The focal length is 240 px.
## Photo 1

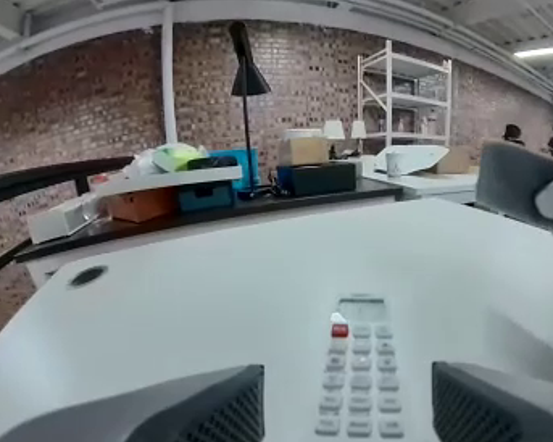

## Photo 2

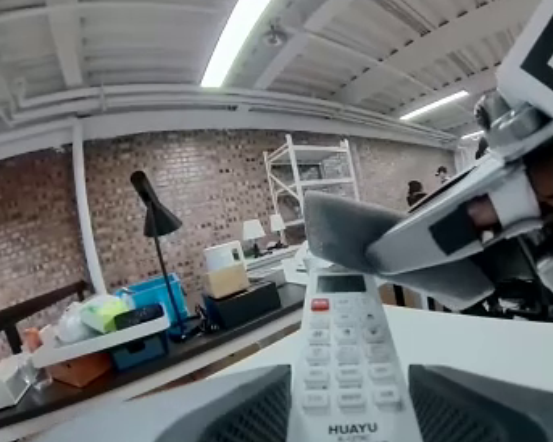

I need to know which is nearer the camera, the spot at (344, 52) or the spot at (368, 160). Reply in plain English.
The closer one is the spot at (344, 52).

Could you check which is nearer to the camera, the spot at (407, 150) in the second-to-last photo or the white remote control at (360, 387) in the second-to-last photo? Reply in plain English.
Pretty sure it's the white remote control at (360, 387) in the second-to-last photo.

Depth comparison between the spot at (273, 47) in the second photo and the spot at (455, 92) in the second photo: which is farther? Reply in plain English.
The spot at (455, 92) in the second photo.

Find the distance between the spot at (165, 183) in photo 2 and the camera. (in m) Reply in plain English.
I'd say 2.55 meters.

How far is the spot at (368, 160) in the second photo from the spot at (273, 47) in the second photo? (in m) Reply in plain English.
That's roughly 2.48 meters.

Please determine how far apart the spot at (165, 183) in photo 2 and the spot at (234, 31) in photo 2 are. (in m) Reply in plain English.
1.62 meters

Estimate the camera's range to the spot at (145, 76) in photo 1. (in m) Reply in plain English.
It's about 2.21 meters away.

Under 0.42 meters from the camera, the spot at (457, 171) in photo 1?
No

